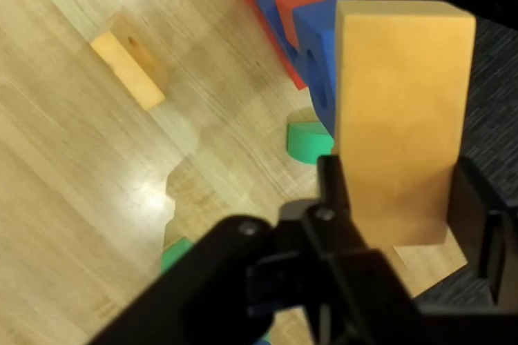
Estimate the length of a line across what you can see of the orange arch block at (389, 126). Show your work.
Physical size ≈ 4.0 cm
Edge pixels: (335, 125), (462, 128)
Size in the image = √((462 − 335)² + (128 − 125)²) = 127 px
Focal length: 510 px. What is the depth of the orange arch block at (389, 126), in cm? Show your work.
Distance from the camera = focal length × physical size / size in the image = 510 × 4.0 / 127 = 16.1 cm
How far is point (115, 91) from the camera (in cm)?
52.3
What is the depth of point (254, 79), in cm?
54.5
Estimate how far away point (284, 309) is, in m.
0.120
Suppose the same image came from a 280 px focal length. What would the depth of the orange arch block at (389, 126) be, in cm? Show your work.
Distance from the camera = focal length × physical size / size in the image = 280 × 4.0 / 127 = 8.8 cm
